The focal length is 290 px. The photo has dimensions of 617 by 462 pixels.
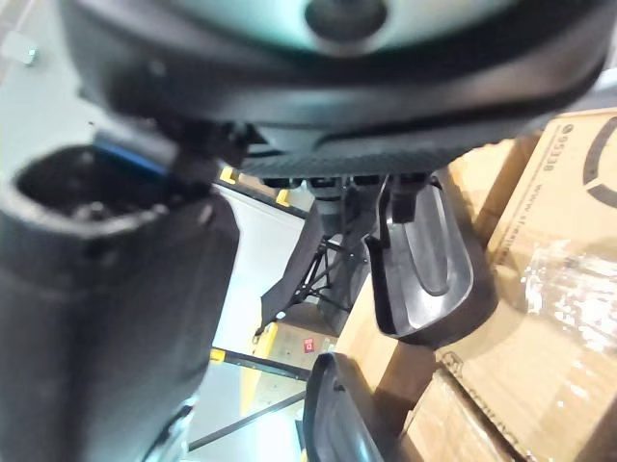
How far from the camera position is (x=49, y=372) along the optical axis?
4.2cm

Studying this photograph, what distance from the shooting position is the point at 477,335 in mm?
247

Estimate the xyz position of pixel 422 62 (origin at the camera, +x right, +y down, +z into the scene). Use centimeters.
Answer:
(1.7, -2.7, 4.5)

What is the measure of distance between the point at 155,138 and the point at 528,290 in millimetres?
267

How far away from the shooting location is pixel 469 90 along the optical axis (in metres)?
0.048

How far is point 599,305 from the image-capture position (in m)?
0.185

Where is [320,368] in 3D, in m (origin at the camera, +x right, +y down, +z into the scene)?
(0.008, 0.195, 0.434)

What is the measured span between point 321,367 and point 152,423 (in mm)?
400

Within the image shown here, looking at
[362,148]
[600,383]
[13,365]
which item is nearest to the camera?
[13,365]

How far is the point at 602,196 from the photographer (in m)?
0.202

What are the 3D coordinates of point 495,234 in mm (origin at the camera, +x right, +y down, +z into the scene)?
(167, -3, 269)

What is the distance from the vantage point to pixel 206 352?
0.072 metres

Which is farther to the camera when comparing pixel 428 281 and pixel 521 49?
pixel 428 281

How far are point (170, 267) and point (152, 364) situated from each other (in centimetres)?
2.1

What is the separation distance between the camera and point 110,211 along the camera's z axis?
0.044 m

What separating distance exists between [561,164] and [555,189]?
2.3 cm

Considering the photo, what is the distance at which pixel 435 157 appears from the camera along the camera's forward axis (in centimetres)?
6.8

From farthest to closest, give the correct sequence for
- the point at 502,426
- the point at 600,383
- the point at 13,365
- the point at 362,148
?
the point at 502,426 → the point at 600,383 → the point at 362,148 → the point at 13,365

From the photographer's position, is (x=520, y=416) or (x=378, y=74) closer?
(x=378, y=74)

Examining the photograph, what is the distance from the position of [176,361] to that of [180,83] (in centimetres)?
5.5

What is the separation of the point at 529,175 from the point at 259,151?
28.9 centimetres

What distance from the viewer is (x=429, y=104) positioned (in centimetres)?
5.0

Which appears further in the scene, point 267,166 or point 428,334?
point 428,334
